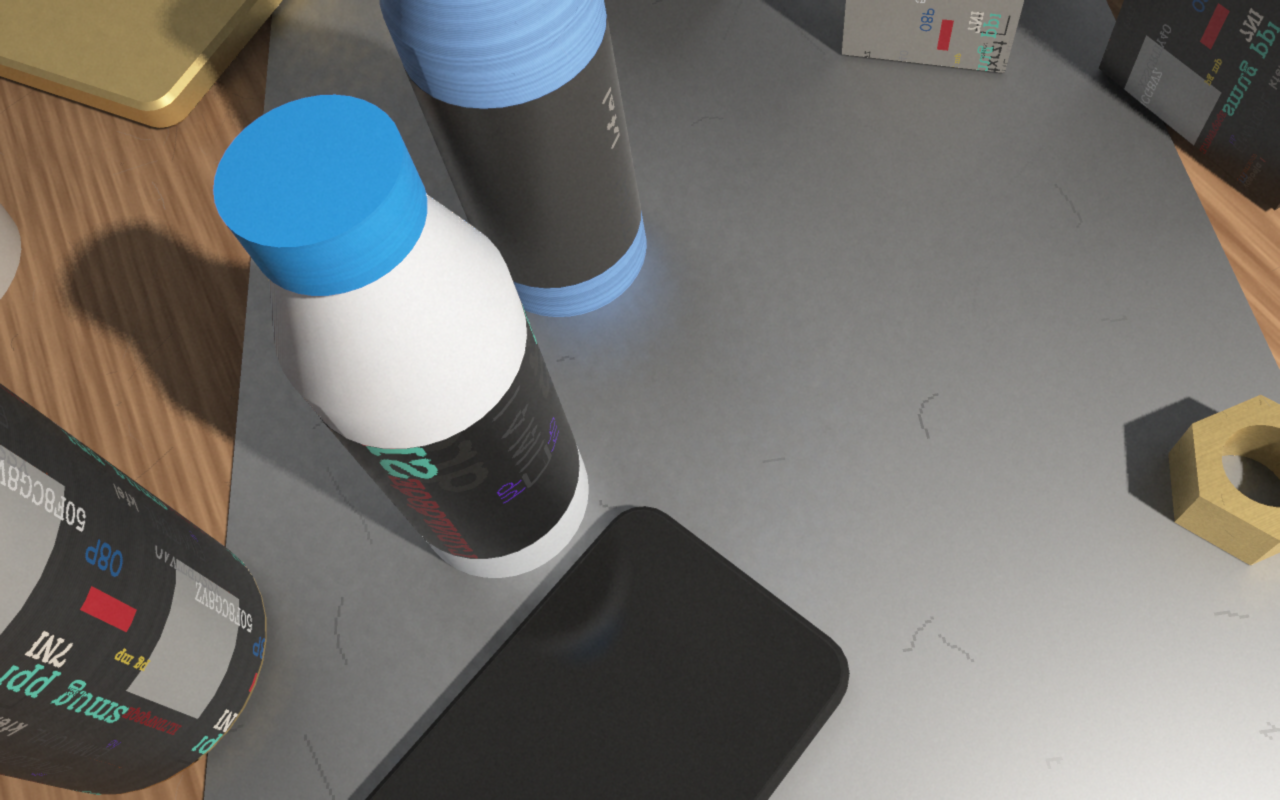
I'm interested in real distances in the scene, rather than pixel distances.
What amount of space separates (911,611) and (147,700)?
6.78 inches

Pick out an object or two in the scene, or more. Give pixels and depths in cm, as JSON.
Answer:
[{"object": "bottle", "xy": [405, 334], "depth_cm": 17.3}]

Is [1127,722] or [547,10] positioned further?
[1127,722]

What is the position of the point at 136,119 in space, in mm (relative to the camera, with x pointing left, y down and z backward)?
(172, -96, -352)

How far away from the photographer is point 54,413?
30.5 cm

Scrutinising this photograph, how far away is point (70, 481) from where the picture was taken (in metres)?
0.189

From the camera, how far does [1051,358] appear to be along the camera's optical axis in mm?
275

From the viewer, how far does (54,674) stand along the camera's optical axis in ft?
0.623

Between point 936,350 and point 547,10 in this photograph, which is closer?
point 547,10

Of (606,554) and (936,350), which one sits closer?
(606,554)

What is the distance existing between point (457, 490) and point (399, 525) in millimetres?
67

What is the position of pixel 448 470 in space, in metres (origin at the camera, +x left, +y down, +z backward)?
(0.038, 0.014, -0.205)

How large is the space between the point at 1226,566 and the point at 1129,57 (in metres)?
0.153

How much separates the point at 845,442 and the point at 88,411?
0.219 meters

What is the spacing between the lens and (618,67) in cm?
34.2

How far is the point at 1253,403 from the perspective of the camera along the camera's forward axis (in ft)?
0.802

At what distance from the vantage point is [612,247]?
0.920 feet

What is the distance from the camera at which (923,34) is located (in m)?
0.317
